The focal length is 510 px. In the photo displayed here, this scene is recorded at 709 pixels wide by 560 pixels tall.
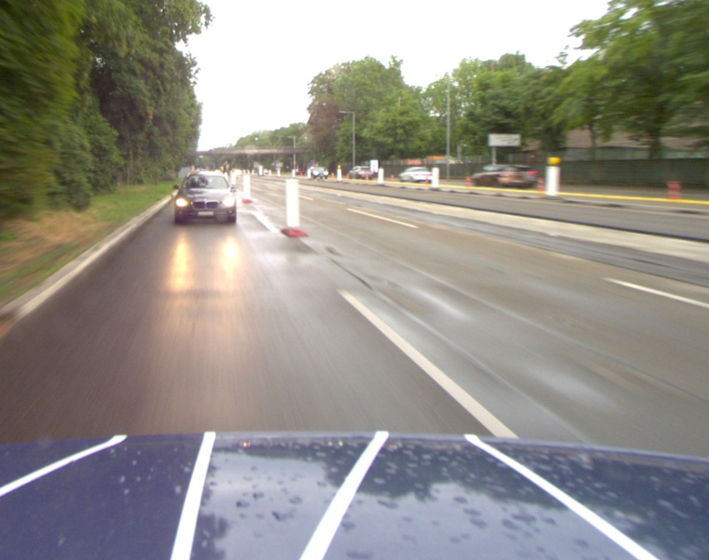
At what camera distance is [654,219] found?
1283cm

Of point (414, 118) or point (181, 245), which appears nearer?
point (181, 245)

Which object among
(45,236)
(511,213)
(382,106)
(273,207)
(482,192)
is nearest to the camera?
(45,236)

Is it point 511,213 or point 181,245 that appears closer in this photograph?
point 181,245

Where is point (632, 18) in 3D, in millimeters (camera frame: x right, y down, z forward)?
(14537, -14422, 30697)

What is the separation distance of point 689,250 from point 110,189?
21761 millimetres

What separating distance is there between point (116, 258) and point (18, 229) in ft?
8.83

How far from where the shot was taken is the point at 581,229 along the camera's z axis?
11614mm

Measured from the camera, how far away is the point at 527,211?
14.9 meters

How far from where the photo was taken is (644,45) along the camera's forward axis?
2976 centimetres

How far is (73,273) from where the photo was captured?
6.91 meters

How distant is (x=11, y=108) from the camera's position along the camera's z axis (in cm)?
687

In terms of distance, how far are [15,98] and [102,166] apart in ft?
51.1

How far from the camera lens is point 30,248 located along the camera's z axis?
25.6 feet

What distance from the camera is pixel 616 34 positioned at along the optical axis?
30.3 meters

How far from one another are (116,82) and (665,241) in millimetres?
25654

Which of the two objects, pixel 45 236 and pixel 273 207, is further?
pixel 273 207

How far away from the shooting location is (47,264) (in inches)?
271

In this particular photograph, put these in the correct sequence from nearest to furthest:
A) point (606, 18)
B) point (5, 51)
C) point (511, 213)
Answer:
point (5, 51) < point (511, 213) < point (606, 18)

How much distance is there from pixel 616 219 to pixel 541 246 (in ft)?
15.2

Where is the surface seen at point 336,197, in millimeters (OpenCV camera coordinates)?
(-816, -3071, 19272)

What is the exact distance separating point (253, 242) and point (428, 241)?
118 inches

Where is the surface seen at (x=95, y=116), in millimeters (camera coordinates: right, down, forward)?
(-13212, -8189, 23034)
